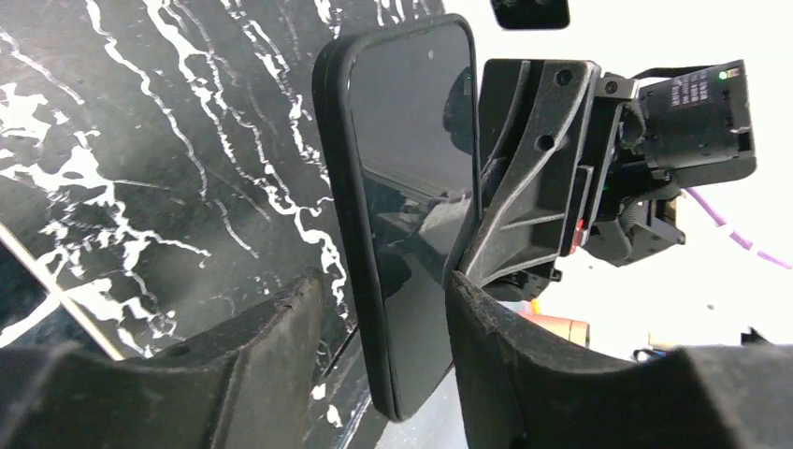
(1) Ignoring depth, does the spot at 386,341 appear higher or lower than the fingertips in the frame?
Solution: lower
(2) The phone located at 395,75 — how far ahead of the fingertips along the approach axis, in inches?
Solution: 1.0 inches
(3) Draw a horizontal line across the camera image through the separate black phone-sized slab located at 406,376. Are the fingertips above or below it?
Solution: above
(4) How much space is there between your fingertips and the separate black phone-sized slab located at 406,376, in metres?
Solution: 0.043 metres
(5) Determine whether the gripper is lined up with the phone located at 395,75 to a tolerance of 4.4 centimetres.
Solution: nope
